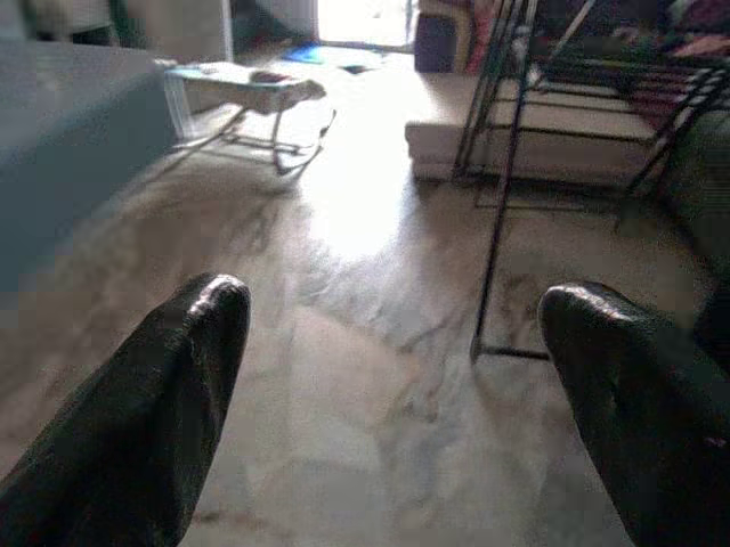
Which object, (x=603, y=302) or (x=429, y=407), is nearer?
(x=603, y=302)

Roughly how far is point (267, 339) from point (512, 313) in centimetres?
57.7

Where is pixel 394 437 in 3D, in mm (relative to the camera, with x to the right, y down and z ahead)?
(46, 301, 852)

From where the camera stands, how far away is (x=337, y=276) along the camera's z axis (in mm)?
1178

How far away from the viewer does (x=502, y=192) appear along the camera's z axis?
0.862m

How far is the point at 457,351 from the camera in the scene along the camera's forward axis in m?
1.009

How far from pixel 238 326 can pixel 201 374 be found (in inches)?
0.84

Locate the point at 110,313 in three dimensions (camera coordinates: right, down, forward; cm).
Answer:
(-58.1, 9.1, 103.3)

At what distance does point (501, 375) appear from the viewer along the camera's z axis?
96.8 centimetres

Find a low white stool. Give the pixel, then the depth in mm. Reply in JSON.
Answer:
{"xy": [257, 92], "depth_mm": 1356}

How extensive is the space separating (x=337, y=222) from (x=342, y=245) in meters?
0.111

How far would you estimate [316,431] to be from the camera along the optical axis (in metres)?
0.851

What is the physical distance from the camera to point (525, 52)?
79.7cm

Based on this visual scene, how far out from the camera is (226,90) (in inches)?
52.85

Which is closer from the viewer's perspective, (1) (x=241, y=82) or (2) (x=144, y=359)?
(2) (x=144, y=359)

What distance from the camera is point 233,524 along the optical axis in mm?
729

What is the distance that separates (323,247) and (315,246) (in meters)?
0.022

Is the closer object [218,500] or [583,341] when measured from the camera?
[583,341]
